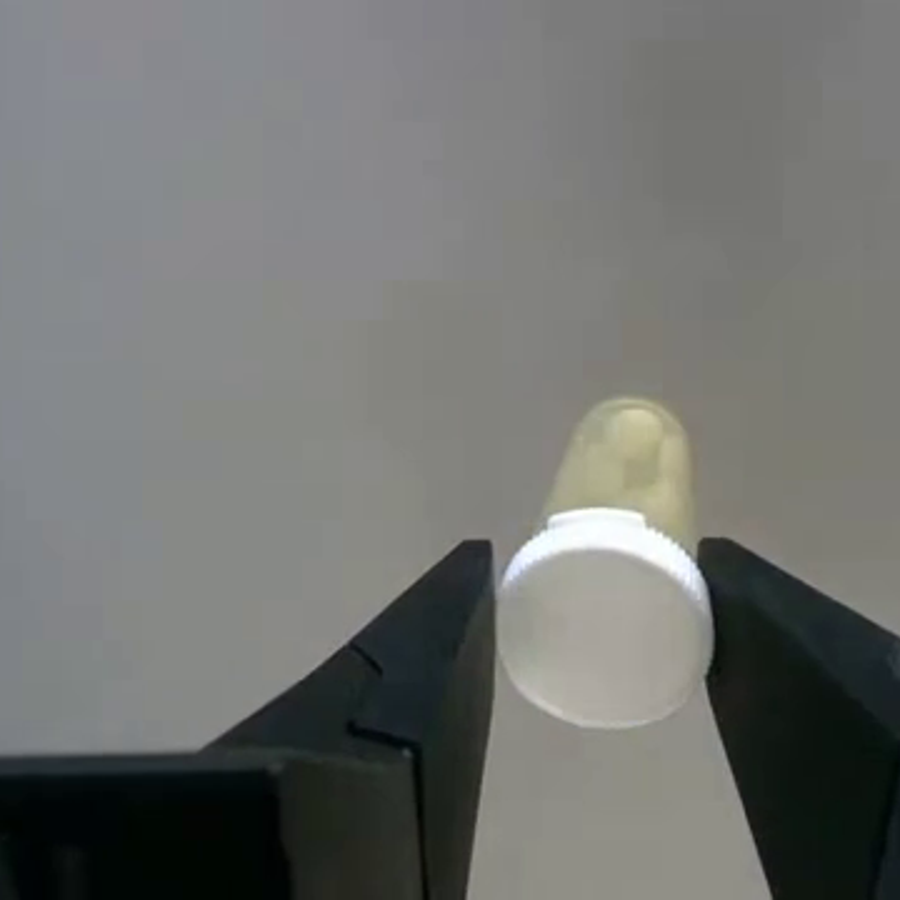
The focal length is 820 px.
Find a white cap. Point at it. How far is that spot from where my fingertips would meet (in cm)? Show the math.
Where the fingertips would meet: pixel (618, 589), depth ≈ 10.9 cm
White cap: pixel (606, 626), depth ≈ 9.4 cm
Ahead = object depth - fingertip depth = 9.4 - 10.9 = -1.5 cm
Right of the fingertips ≈ -0.3 cm
Down from the fingertips ≈ 0.2 cm
Straight-line distance = √(ahead² + right² + down²) = √((-1.5)² + (-0.3)² + 0.2²) = 1.5 cm
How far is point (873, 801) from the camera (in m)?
0.064
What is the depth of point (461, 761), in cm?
7.9
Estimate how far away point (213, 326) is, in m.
0.202
